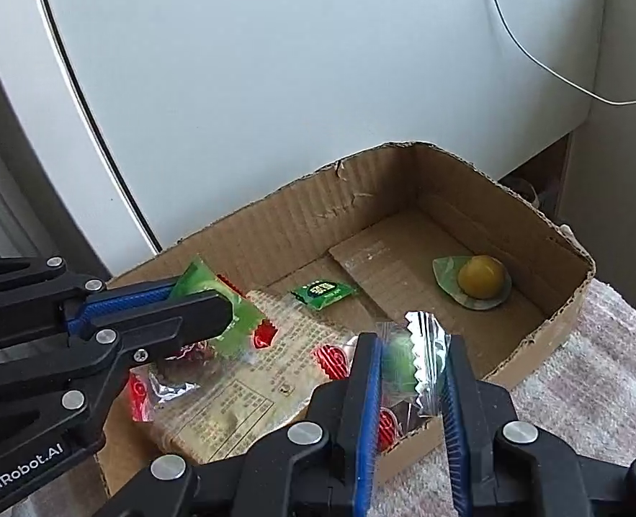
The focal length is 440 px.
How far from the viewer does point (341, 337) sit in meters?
0.22

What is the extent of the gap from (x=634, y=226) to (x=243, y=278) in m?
0.63

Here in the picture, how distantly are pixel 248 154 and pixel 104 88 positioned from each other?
0.12m

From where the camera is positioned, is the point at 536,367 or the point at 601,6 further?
the point at 601,6

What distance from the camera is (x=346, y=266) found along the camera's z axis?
30.2cm

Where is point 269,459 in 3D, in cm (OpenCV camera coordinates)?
(-1.0, 3.6, 7.4)

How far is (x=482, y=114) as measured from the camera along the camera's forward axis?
1.446 ft

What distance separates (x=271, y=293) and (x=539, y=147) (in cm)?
45.0

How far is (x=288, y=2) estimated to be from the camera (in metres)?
0.27

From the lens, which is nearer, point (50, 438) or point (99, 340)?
point (50, 438)

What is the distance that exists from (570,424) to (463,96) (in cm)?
33.4

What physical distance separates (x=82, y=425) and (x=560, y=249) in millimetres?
226

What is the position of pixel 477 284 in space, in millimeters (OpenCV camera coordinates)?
(95, 16, 255)

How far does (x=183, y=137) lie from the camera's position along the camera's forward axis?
0.29 metres

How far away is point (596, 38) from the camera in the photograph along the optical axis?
18.75 inches

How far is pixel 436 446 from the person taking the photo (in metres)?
0.20

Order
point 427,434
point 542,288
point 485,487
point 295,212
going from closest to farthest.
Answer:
1. point 485,487
2. point 427,434
3. point 542,288
4. point 295,212

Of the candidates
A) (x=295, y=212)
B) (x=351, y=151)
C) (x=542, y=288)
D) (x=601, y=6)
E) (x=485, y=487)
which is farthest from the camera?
(x=601, y=6)

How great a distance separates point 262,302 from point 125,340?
0.11m

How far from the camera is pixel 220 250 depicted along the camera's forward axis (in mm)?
281

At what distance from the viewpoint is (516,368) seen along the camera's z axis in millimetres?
188

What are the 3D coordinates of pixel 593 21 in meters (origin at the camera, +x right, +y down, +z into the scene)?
(0.360, -0.324, 0.452)

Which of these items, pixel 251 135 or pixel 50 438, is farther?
pixel 251 135
